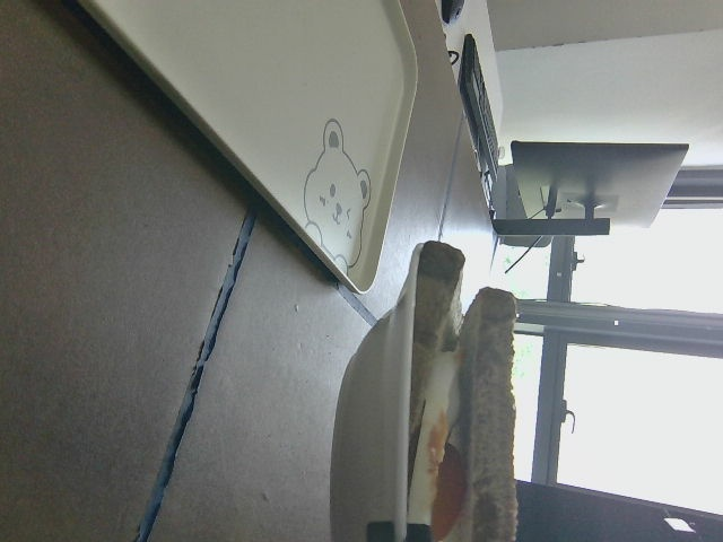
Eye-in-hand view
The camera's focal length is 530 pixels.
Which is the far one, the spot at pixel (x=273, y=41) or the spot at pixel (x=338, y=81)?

spot at pixel (x=338, y=81)

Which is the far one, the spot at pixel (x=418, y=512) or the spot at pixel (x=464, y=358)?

spot at pixel (x=464, y=358)

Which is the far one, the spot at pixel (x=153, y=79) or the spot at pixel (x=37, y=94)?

spot at pixel (x=153, y=79)

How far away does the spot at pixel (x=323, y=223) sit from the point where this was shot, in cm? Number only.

39.4

